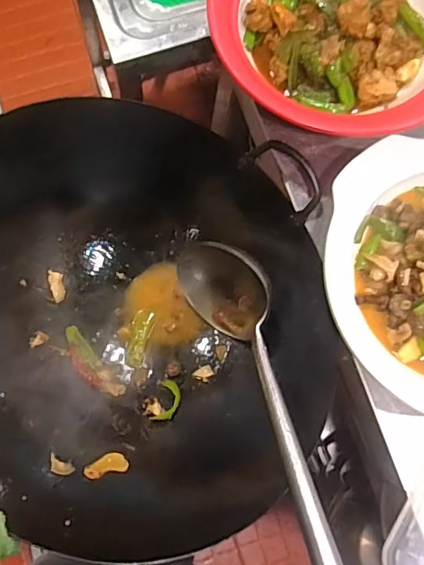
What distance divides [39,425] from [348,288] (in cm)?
34.3

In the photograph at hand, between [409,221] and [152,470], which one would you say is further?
[409,221]

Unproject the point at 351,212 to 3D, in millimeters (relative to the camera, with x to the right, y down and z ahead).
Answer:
(145, -74, 541)

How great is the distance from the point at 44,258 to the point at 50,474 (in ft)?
0.77

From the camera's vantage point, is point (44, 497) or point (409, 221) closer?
point (44, 497)

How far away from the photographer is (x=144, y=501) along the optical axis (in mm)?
458

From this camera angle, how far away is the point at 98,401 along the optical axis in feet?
1.75

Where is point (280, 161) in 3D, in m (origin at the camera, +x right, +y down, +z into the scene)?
(0.081, -0.145, 0.604)

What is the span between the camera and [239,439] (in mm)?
528

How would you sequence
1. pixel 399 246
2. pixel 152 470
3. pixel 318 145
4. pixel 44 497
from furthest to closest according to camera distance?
pixel 318 145 > pixel 399 246 > pixel 152 470 > pixel 44 497

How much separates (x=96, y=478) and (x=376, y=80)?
1.721 feet

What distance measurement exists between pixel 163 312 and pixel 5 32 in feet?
4.57

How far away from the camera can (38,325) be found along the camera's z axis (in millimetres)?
544

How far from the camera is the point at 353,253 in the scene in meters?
0.55

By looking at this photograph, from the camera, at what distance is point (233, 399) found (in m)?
0.56

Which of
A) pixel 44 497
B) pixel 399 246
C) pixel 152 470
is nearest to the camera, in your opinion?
pixel 44 497

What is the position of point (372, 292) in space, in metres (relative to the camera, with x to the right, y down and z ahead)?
(0.171, 0.011, 0.555)

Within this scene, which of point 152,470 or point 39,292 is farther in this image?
point 39,292

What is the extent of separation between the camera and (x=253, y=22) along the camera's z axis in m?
0.59

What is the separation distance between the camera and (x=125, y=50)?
0.67m

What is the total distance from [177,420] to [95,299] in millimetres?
172

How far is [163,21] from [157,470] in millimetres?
587

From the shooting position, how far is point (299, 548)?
4.254 ft
